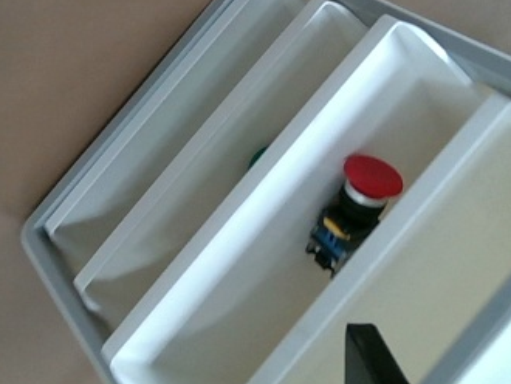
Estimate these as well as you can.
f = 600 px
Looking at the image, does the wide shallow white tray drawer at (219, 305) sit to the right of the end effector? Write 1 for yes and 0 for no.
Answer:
1
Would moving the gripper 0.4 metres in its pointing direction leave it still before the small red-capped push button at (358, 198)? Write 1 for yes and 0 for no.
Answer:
0
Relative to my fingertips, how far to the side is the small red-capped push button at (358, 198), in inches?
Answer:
4.0 inches to the right
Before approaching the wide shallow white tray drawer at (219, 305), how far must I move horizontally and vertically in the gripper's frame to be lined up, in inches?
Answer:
0.6 inches to the right and 3.1 inches down
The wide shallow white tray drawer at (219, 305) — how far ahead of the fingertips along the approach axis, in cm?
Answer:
20.6 centimetres
